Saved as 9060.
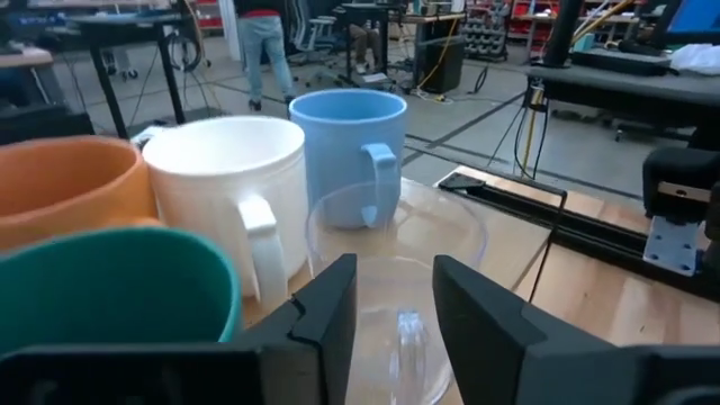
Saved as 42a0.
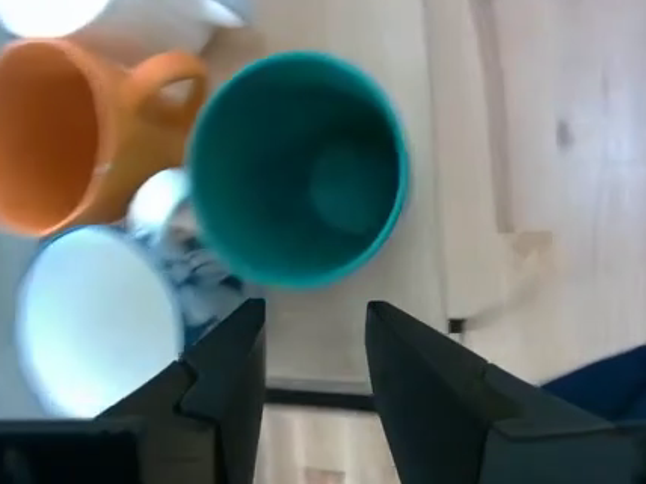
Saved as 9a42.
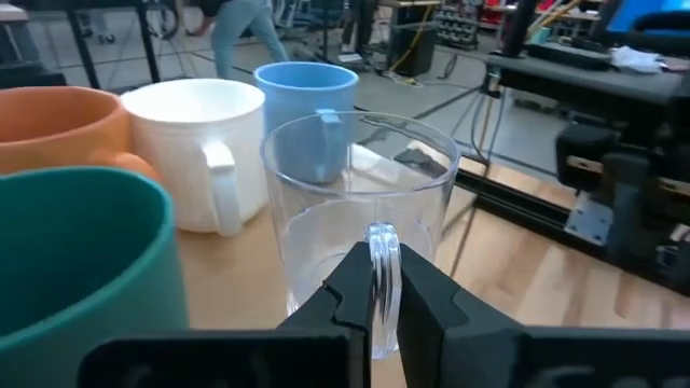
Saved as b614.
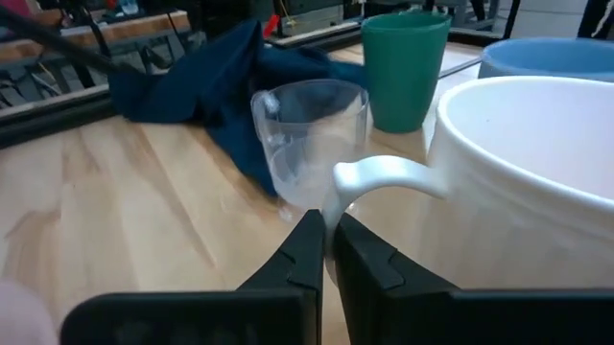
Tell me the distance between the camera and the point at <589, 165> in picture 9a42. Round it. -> 0.3m
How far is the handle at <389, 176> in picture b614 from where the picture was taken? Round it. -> 0.1m
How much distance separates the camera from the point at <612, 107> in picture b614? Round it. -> 0.1m
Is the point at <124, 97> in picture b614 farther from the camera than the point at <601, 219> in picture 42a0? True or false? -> true
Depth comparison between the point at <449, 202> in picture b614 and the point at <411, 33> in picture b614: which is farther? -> the point at <411, 33> in picture b614
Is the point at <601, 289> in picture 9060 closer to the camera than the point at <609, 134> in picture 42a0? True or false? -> false
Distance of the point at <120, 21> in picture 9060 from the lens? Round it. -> 2.4m
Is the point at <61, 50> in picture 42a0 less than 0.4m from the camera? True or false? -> true
